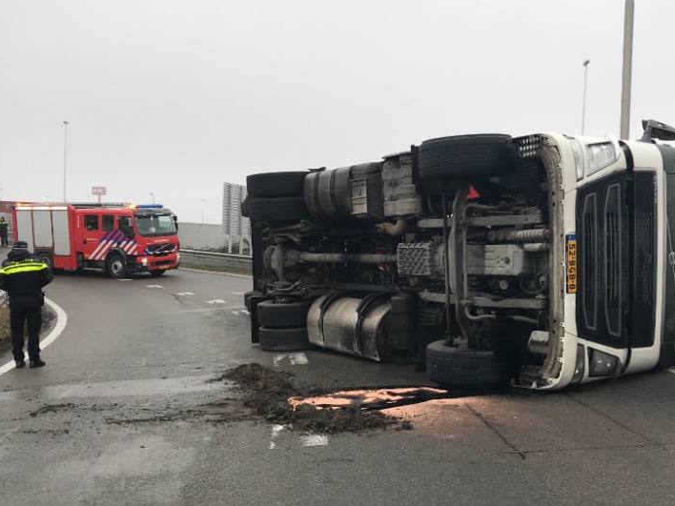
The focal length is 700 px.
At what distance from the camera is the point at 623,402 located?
552 centimetres

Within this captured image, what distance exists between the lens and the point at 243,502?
150 inches

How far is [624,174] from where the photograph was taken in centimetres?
574

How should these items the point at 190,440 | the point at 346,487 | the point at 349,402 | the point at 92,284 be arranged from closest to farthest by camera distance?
the point at 346,487 < the point at 190,440 < the point at 349,402 < the point at 92,284

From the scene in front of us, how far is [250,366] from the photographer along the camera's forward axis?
7757mm

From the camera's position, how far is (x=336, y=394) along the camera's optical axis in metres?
6.37

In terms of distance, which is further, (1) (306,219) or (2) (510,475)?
(1) (306,219)

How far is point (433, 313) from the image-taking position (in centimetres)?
708

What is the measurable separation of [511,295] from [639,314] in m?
1.09

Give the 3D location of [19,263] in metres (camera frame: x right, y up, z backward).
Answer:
(-3.98, -0.14, -8.90)

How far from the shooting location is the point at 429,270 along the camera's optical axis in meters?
6.70

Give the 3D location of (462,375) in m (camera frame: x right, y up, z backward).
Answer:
(1.09, -1.07, -5.99)

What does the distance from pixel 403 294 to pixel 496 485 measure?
3.50 meters

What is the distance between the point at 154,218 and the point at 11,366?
16.4 meters

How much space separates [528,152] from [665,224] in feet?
4.35

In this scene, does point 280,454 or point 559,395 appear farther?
point 559,395

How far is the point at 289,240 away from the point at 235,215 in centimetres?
1993

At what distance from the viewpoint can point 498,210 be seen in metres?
6.21

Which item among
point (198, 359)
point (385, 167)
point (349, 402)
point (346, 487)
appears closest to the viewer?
point (346, 487)

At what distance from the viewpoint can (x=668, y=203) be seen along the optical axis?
5885mm

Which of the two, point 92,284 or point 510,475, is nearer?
point 510,475

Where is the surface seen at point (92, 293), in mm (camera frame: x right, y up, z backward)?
(-6610, -1117, -19044)

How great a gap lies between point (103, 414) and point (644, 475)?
434 cm
